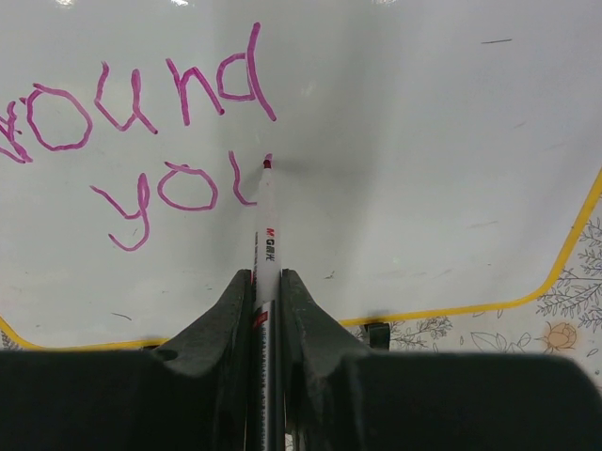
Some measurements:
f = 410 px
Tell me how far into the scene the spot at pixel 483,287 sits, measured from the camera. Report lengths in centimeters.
25.7 cm.
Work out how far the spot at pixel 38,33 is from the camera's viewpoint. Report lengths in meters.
0.142 m.
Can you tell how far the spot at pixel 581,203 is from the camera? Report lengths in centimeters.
21.9 cm.
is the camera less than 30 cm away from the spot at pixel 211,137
Yes.
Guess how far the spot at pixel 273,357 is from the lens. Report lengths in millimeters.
106 mm.
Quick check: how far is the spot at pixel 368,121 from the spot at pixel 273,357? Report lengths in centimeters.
11.2 cm.
